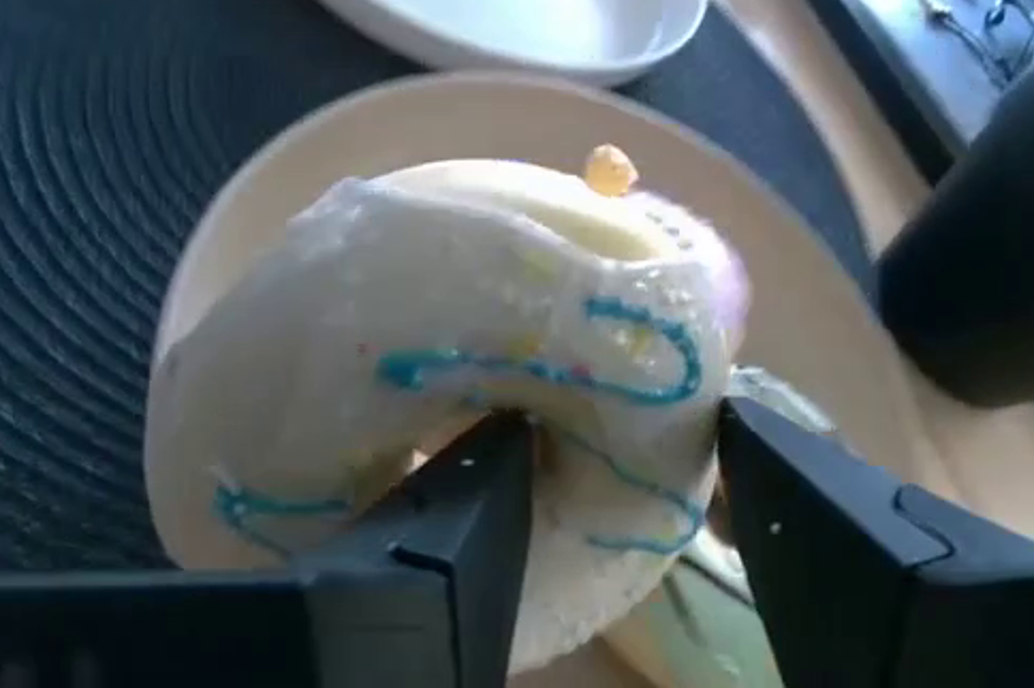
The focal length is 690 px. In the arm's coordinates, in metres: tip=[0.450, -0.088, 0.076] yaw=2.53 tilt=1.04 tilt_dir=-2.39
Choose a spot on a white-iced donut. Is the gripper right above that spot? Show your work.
White-iced donut: at (496, 381)
Spot straight below the gripper: (634, 423)
Error right in the image ≈ -0.024 m
Error up in the image ≈ -0.002 m
Image right, in the arm's axes = (cos(yaw), sin(yaw)) = (cos(2.53), sin(2.53)) = (-0.819, 0.574)
Image up, in the arm's axes = (-sin(yaw), cos(yaw)) = (-0.574, -0.819)
Move = error right · image right + error up · image up = -0.024 · (-0.819, 0.574) + (-0.002) · (-0.574, -0.819) = (0.021, -0.012) m
Goal = tip + move = (0.450, -0.088) + (0.021, -0.012) = (0.471, -0.100) m
Distance to move = √(0.021² + (-0.012)²) = 0.024 m
Lined up (within 0.02 m)? 0.024 ≥ 0.02, so no
